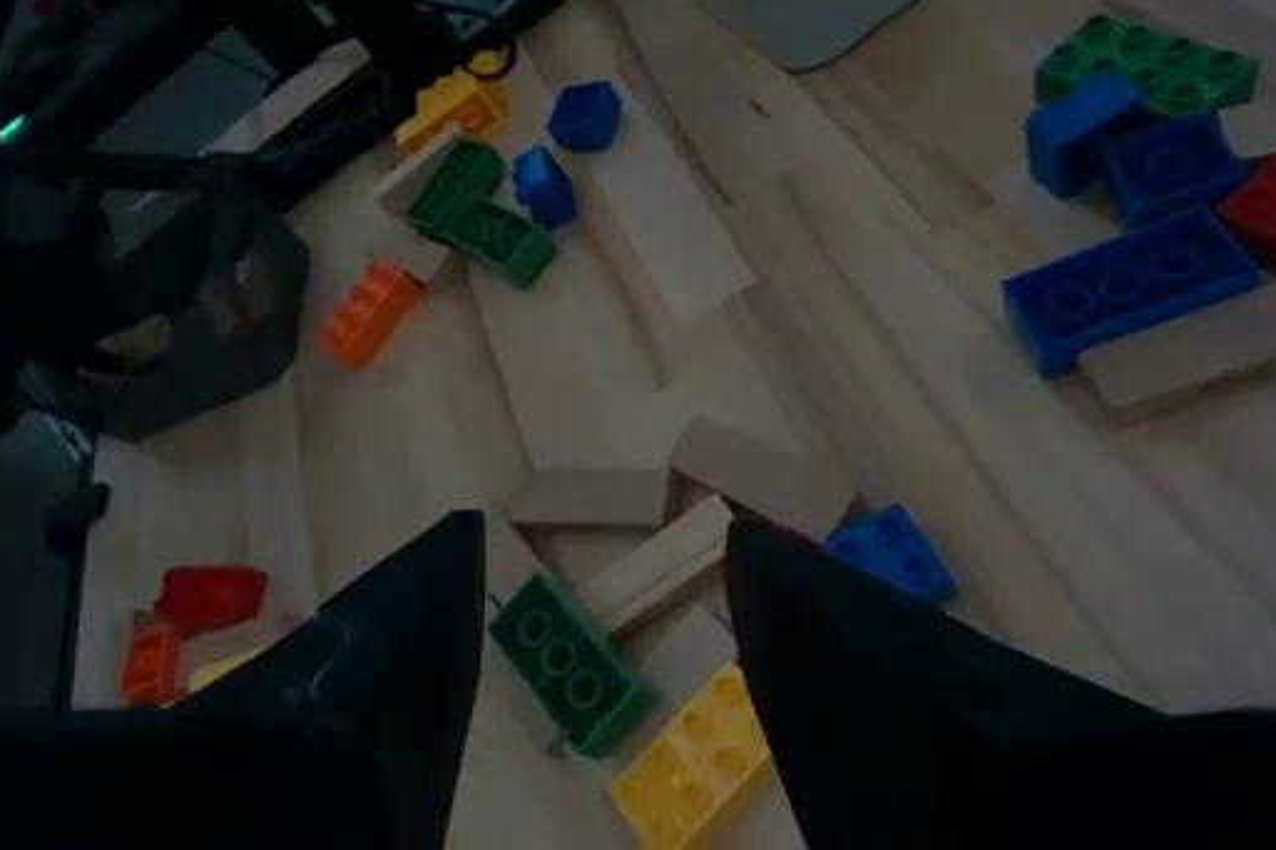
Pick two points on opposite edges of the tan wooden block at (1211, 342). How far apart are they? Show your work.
Physical size: about 2.4 cm
Edge pixels: (1202, 312), (1224, 383)
Size in pixels = sqrt((1224 - 1202)^2 + (383 - 312)^2) = 74 px
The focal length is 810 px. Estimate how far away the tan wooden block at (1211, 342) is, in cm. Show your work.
Distance = focal length * physical size / size in pixels = 810 * 2.4 / 74 = 26.3 cm
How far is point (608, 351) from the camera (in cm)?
40.0
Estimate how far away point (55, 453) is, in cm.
63.2
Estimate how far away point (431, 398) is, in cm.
44.8
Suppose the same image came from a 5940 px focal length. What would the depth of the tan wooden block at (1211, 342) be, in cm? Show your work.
Distance = focal length * physical size / size in pixels = 5940 * 2.4 / 74 = 192.6 cm
